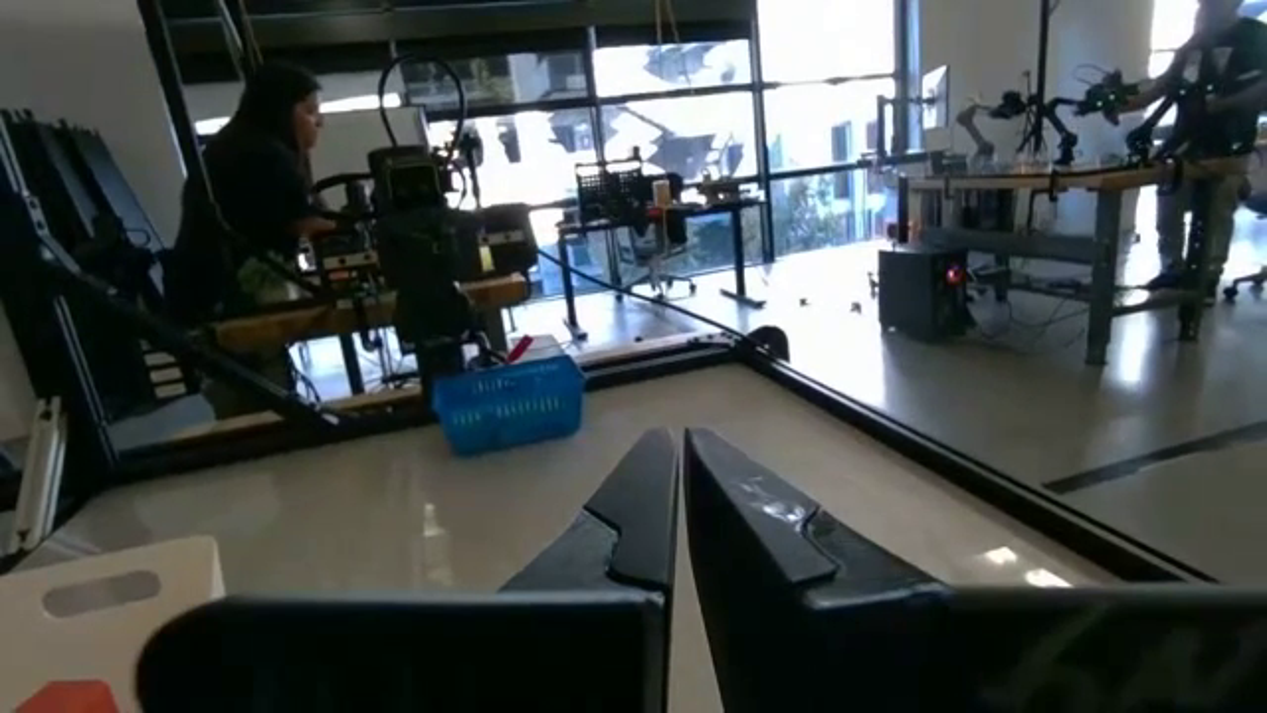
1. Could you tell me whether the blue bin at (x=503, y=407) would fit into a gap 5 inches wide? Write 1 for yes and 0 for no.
1
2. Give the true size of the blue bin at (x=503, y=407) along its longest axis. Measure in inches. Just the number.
5.4
